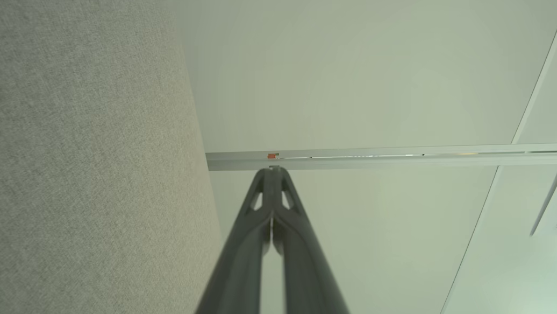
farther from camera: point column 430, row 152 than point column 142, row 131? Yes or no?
Yes
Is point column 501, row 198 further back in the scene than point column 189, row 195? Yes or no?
Yes
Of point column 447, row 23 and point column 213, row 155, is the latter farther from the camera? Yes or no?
Yes
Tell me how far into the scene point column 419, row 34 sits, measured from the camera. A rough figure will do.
674 millimeters
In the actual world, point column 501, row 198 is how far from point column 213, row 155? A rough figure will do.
987 millimeters
